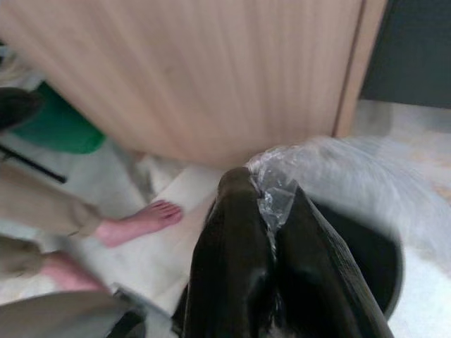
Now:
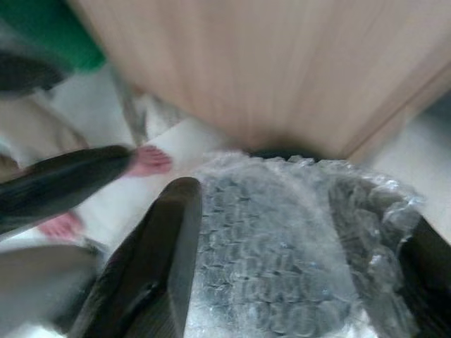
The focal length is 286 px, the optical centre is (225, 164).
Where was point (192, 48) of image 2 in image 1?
[161, 100]
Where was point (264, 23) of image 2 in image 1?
[203, 59]
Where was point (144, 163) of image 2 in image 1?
[156, 218]
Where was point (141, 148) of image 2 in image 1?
[150, 205]
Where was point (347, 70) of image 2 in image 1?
[283, 74]
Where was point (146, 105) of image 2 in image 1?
[148, 165]
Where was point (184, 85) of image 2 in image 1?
[170, 136]
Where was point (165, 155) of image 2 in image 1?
[174, 205]
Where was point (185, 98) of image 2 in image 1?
[177, 148]
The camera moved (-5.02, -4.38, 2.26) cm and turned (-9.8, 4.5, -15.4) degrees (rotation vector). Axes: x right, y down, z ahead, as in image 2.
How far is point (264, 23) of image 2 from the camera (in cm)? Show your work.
In image 1: (203, 59)
Lens distortion: small
Without the rotation = (203, 59) rotated by (9.8, -4.5, 15.4) degrees = (216, -7)
Parallax in x = 216 − 264 = -48 px
Pixels from centre = 216 − 225 = -9 px
Depth = (focal length × move right − pixels from centre × move ahead) / parallax = (286 × (-5.02) − (-9) × 2.26) / (-48) = (-1435.72 − (-20.34)) / (-48) = -1415.38 / (-48) = 29.5 cm
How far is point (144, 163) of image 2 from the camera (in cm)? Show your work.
In image 1: (156, 218)
Lens distortion: small
Without the rotation = (156, 218) rotated by (9.8, -4.5, 15.4) degrees = (127, 146)
Parallax in x = 127 − 144 = -17 px
Pixels from centre = 127 − 225 = -98 px
Depth = (focal length × move right − pixels from centre × move ahead) / parallax = (286 × (-5.02) − (-98) × 2.26) / (-17) = (-1435.72 − (-221.48)) / (-17) = -1214.24 / (-17) = 71.4 cm
